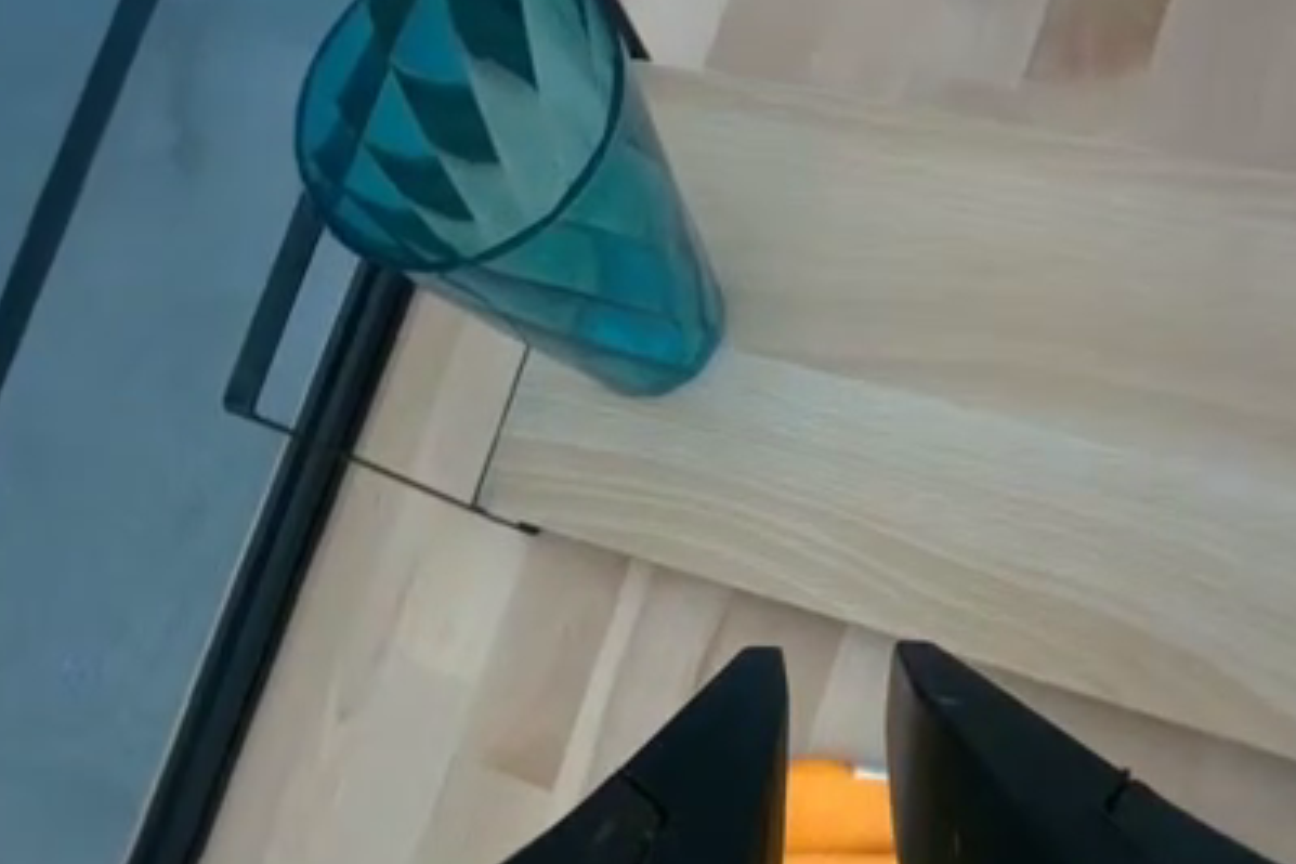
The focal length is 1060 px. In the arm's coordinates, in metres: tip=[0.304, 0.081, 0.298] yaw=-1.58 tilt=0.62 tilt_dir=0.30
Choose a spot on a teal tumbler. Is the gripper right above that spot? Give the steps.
Teal tumbler: pixel (485, 167)
Spot straight below the gripper: (943, 754)
Gap right in the image ≈ -0.125 m
Gap up in the image ≈ 0.174 m
Image right, in the arm's axes = (cos(yaw), sin(yaw)) = (cos(-1.58), sin(-1.58)) = (-0.009, -1.000)
Image up, in the arm's axes = (-sin(yaw), cos(yaw)) = (1.000, -0.009)
Move = gap right × image right + gap up × image up = -0.125 × (-0.009, -1.000) + 0.174 × (1.000, -0.009) = (0.175, 0.123) m
New position = tip + move = (0.304, 0.081) + (0.175, 0.123) = (0.479, 0.204) m
Length of the move = √(0.175² + 0.123²) = 0.214 m
Lined up (within 0.02 m)? 0.214 ≥ 0.02, so no
